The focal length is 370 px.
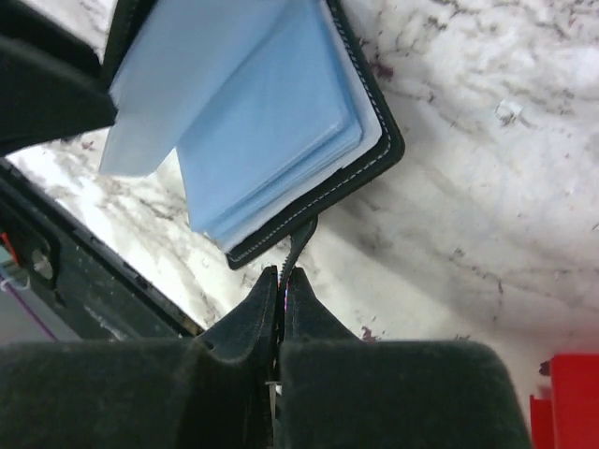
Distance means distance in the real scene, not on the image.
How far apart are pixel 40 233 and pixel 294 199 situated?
1.002 feet

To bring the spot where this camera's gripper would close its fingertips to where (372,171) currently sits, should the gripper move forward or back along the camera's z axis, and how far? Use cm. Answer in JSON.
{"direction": "back", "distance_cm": 3.4}

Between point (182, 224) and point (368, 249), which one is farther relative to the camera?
point (182, 224)

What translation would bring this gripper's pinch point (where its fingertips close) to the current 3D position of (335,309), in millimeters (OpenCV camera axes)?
(23, 24, 45)

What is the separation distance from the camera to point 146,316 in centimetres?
30.4

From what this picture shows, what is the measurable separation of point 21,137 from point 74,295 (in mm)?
291

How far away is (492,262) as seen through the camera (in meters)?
0.144

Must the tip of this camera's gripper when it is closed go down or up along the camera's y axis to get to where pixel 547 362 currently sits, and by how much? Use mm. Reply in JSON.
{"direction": "down", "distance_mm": 36}

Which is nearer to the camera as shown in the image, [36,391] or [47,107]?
[36,391]

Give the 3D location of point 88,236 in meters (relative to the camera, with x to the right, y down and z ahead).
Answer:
(-0.184, 0.008, 0.313)

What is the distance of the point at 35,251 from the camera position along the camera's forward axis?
0.346 m

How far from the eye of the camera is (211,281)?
0.239 meters

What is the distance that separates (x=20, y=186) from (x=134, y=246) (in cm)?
16.5

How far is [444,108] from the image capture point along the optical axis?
132mm

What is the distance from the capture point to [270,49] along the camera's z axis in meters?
0.133

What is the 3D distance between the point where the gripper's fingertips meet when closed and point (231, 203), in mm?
37

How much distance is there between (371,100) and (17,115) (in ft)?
0.346

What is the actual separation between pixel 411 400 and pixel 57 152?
31.8 centimetres

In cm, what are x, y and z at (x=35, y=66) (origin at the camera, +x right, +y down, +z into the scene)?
(-7.3, -4.4, 9.9)

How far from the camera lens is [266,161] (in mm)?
133

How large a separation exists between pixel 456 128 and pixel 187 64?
0.096m

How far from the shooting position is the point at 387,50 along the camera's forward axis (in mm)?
133

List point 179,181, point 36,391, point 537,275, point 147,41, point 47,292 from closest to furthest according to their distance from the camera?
point 36,391
point 147,41
point 537,275
point 179,181
point 47,292

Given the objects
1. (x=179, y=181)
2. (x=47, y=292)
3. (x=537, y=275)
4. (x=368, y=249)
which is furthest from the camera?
(x=47, y=292)

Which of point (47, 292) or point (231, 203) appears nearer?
point (231, 203)

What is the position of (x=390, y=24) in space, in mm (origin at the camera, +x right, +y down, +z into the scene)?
(32, -72, 130)

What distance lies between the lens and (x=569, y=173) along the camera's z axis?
0.395ft
